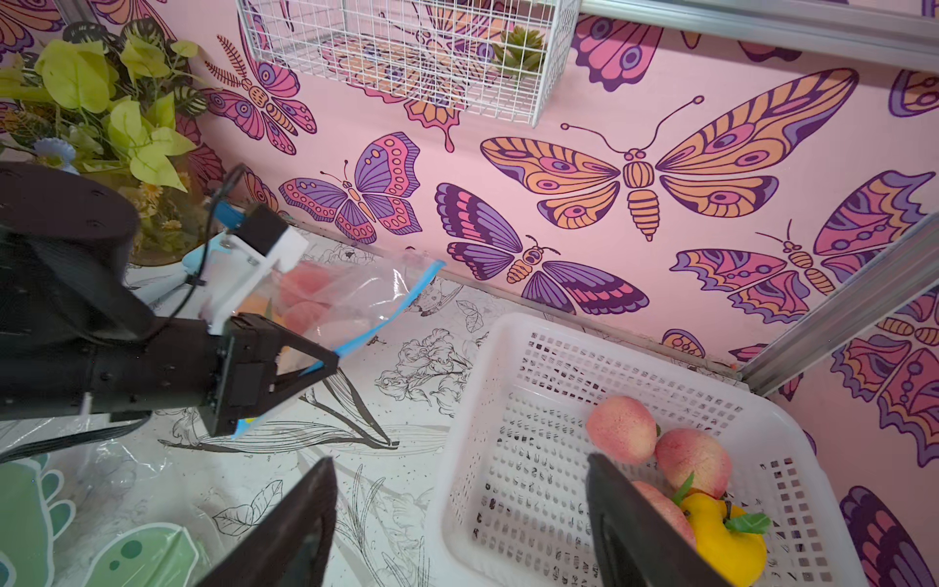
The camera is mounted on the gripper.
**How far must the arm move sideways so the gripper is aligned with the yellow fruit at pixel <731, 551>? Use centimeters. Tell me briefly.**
Close to 24.7 cm right.

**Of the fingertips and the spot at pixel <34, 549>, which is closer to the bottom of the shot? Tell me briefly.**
The spot at pixel <34, 549> is nearer the bottom of the shot than the fingertips.

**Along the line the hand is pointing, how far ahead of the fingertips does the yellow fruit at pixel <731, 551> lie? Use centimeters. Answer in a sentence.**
The yellow fruit at pixel <731, 551> is 10.9 cm ahead.

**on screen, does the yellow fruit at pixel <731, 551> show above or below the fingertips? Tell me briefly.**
The yellow fruit at pixel <731, 551> appears below the fingertips in the image.

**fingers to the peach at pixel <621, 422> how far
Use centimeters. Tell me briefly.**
Approximately 34.4 cm.

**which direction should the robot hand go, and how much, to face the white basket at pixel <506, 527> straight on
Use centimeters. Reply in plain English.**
4.8 cm right and 28.7 cm down in the gripper's own frame.

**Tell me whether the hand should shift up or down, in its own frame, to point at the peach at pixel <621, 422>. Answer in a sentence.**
In gripper coordinates, pointing straight at the peach at pixel <621, 422> requires the gripper to move down.

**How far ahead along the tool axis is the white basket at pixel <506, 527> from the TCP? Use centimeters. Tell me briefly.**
Estimated 14.9 cm.

